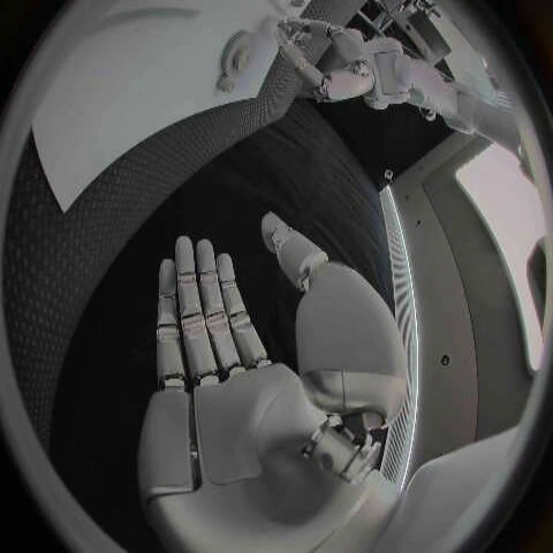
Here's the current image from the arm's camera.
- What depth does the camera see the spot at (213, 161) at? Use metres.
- It's 0.302 m away.
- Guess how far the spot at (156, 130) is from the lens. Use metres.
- Around 0.113 m.
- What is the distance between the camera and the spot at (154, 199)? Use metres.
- The depth is 0.188 m.
